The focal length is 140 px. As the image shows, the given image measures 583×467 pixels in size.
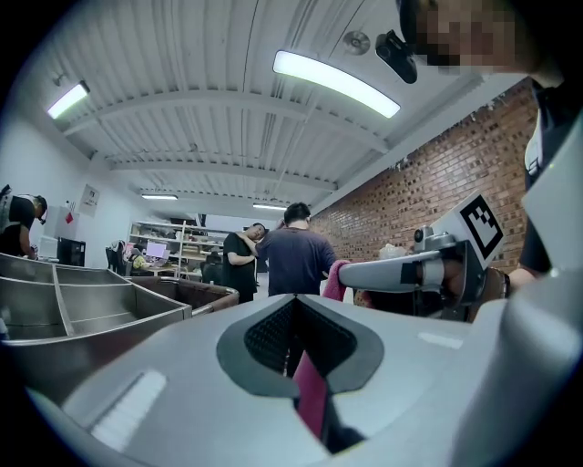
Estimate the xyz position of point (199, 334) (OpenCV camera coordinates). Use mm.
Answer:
(-45, 53, 50)

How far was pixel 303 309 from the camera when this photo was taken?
92 millimetres

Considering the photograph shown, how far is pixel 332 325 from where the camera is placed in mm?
65

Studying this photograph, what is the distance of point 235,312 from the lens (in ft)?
0.24

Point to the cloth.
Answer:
[312, 401]

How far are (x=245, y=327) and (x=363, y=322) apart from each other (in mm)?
61

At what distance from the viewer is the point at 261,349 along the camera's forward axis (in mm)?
64

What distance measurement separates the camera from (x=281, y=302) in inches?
3.55

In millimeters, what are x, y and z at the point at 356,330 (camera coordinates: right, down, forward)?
(32, 51, 54)

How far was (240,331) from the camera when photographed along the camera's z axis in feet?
0.18

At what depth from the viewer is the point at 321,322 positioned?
0.07 m

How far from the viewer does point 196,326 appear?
0.06 metres
